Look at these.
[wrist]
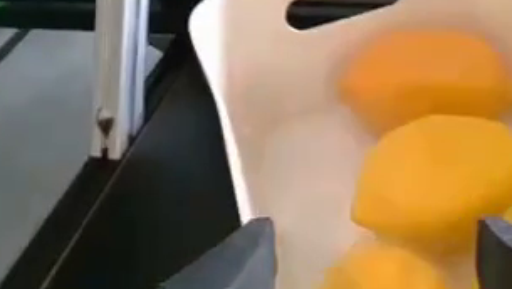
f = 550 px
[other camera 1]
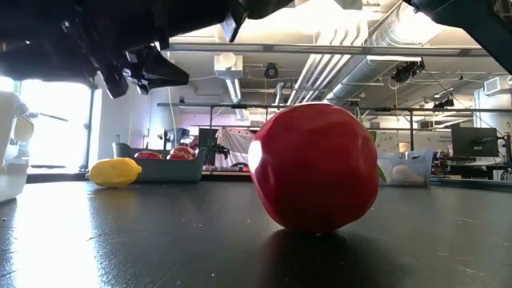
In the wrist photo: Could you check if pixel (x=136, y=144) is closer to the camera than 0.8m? Yes.
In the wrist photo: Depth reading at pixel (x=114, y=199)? Around 0.290m.
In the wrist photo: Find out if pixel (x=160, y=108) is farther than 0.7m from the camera No.
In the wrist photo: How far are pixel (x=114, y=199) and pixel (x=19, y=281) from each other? Around 0.056m.
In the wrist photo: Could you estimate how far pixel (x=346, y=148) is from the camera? Around 0.261m.
